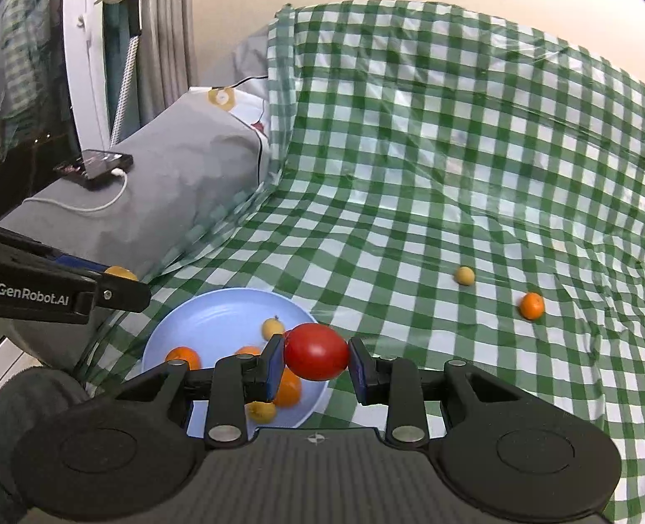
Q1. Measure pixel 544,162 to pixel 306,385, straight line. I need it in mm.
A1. 595 mm

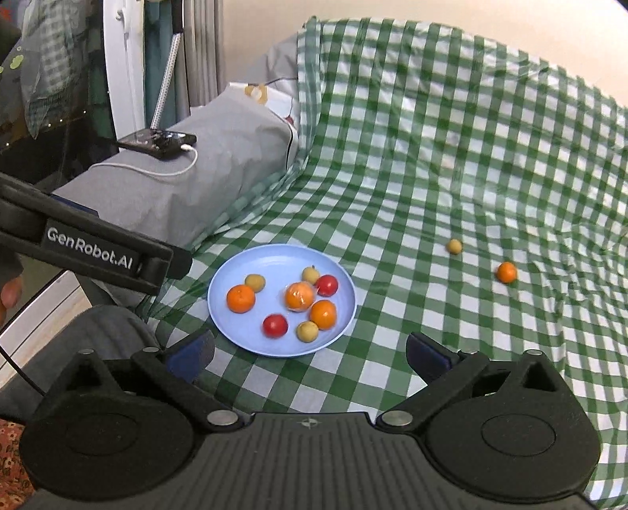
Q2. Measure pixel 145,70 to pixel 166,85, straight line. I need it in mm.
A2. 253 mm

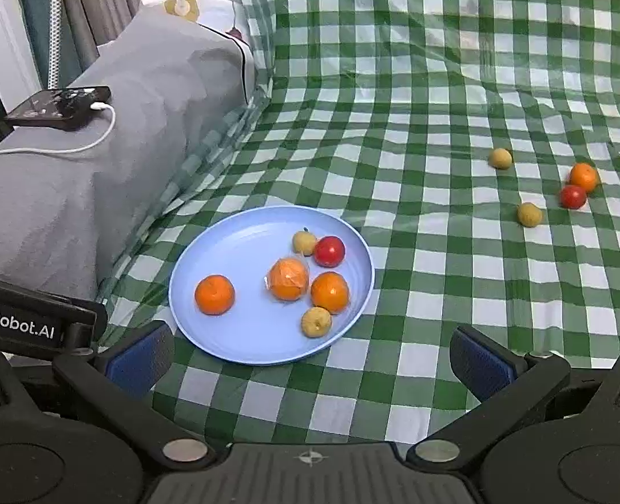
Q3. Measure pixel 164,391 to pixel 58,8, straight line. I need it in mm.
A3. 772 mm

